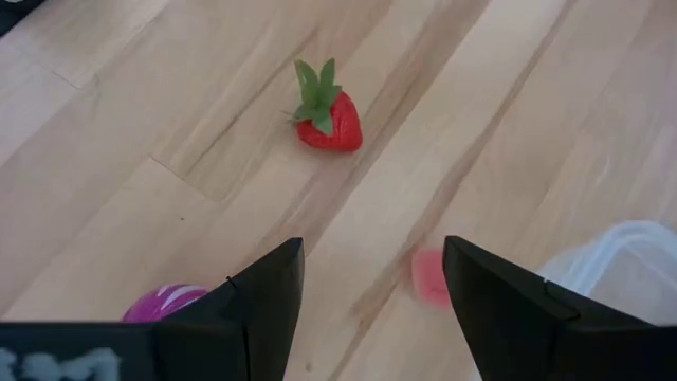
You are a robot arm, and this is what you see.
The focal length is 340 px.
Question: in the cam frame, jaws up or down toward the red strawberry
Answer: Up

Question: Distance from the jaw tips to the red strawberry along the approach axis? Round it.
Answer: 6 cm

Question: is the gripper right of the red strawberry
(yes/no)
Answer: Yes

